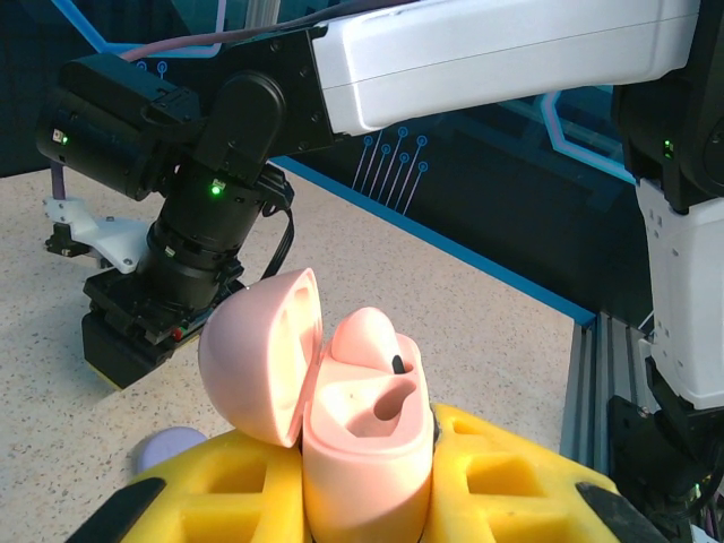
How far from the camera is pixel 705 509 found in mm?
431

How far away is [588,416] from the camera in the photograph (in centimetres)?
50.5

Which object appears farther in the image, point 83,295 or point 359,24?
point 83,295

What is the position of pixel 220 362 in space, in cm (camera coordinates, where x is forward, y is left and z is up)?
(6.4, 2.1, -1.3)

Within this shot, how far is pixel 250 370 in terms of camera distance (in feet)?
0.20

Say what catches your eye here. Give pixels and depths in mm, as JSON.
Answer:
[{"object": "open pale pink charging case", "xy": [364, 423], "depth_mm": 72}, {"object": "empty socket", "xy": [395, 402], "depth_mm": 77}]

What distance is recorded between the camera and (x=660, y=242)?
298 mm

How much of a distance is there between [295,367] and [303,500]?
2.0 cm

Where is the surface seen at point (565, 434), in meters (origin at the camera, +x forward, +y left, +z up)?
(0.467, -0.217, -0.175)

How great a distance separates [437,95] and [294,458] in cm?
20.6

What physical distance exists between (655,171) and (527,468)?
0.974 ft

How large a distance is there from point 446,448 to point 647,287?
0.73 metres

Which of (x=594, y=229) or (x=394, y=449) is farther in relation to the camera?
(x=594, y=229)

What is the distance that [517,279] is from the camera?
0.74 metres

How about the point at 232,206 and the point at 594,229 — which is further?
the point at 594,229

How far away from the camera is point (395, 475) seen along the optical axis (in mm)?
60

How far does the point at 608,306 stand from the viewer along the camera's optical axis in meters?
0.70

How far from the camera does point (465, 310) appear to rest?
597mm
